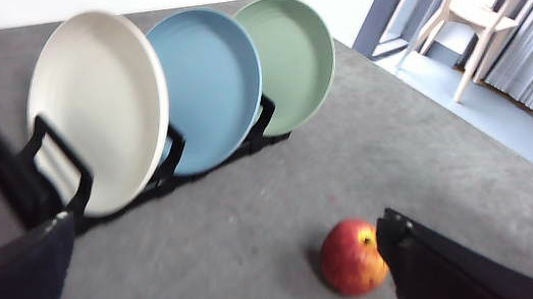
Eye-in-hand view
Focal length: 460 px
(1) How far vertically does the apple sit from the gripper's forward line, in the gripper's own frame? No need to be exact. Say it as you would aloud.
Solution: two hundred twenty-five millimetres down
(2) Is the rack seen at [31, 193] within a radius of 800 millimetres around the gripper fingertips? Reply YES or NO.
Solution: YES
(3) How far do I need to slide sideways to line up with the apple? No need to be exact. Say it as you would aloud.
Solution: one hundred thirty millimetres right
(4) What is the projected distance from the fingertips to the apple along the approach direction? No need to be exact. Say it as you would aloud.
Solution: two hundred eighty-one millimetres
